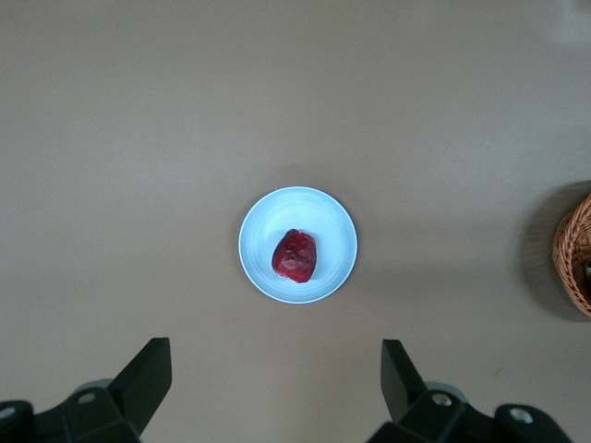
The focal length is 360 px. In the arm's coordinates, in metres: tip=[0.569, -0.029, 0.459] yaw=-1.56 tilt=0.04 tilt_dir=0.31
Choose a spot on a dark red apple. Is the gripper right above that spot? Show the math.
Dark red apple: at (295, 255)
Where the gripper would land: (294, 253)
Gap right in the image ≈ 0.001 m
Gap up in the image ≈ -0.003 m
Image right, in the arm's axes = (cos(yaw), sin(yaw)) = (cos(-1.56), sin(-1.56)) = (0.011, -1.000)
Image up, in the arm's axes = (-sin(yaw), cos(yaw)) = (1.000, 0.011)
Move = gap right × image right + gap up × image up = 0.001 × (0.011, -1.000) + (-0.003) × (1.000, 0.011) = (-0.003, -0.001) m
New position = tip + move = (0.569, -0.029) + (-0.003, -0.001) = (0.566, -0.030) m
Length of the move = √((-0.003)² + (-0.001)²) = 0.003 m
Lined up (within 0.02 m)? 0.003 < 0.02, so yes
